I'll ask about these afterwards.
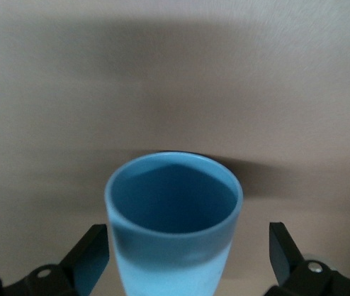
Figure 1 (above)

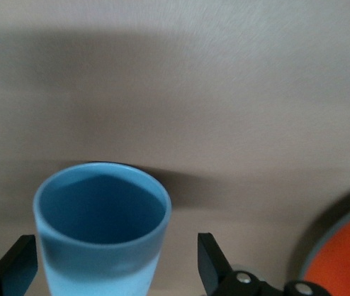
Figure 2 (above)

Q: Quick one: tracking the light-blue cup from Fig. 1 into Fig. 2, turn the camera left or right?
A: left
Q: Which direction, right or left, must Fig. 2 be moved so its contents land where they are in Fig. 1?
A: right
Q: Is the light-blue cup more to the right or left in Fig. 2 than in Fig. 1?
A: left
